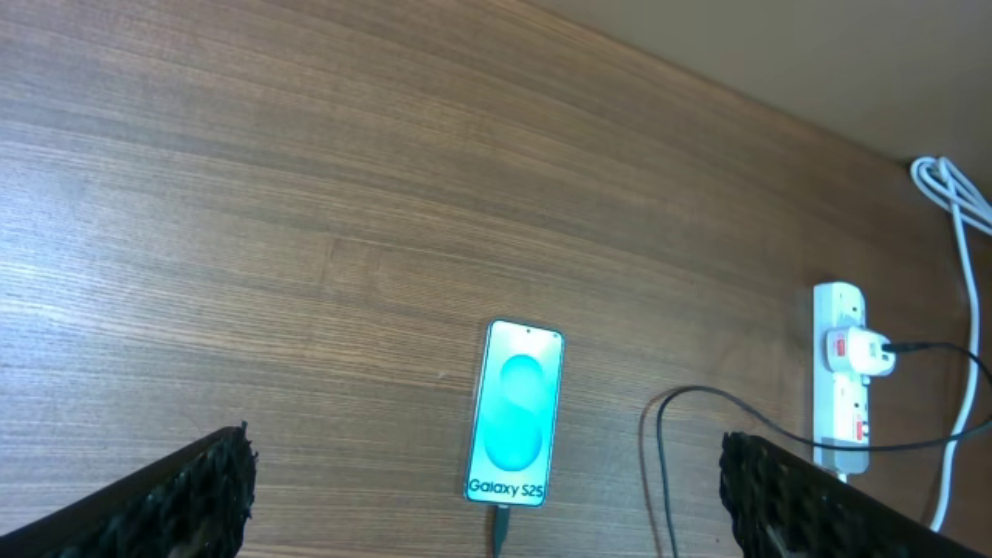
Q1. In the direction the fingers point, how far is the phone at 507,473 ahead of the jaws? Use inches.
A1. 9 in

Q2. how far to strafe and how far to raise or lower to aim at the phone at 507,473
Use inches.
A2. 0 in to the right, 10 in down

